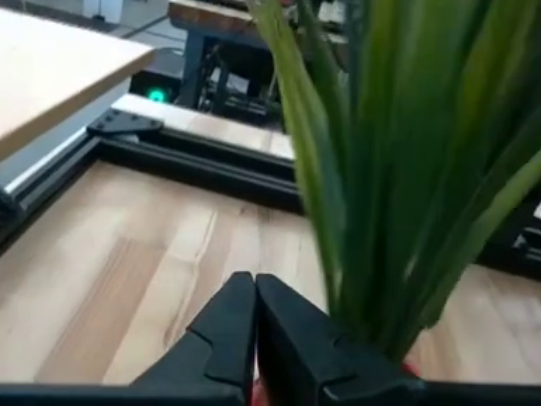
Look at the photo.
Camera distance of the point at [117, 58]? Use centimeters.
Roughly 71.8 centimeters.

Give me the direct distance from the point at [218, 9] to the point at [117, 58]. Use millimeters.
Roughly 747 millimeters.

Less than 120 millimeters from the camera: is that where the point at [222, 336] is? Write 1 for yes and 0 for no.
1

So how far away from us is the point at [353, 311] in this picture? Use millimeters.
Roughly 100 millimeters.

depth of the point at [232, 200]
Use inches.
Roughly 16.3 inches.

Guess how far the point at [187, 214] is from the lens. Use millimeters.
Roughly 377 millimeters.

